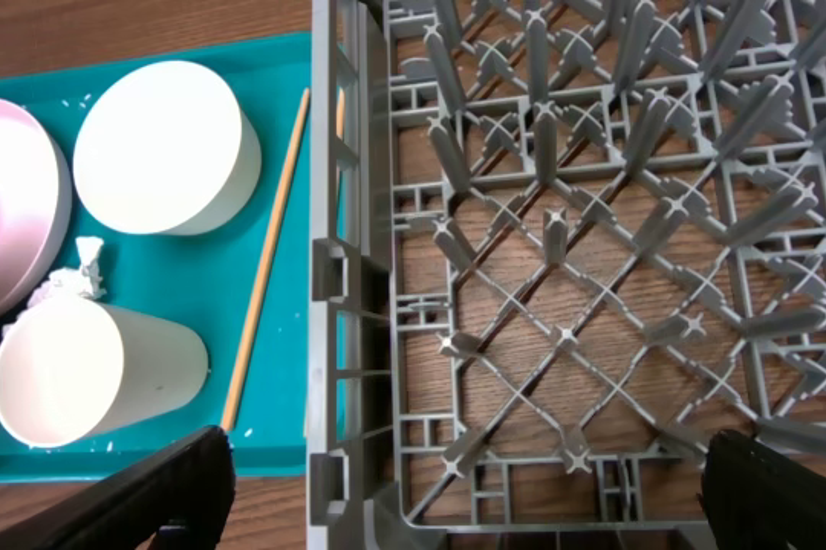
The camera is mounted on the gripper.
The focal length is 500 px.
Input: Given the gripper's current pointing direction, how far ahead of the fingertips is the dish rack @ <595, 229> in metres?
Output: 0.220 meters
Input: How far left or right should I steer the arm to line up with the dish rack @ <595, 229> in metres?
Output: 0.079 meters right
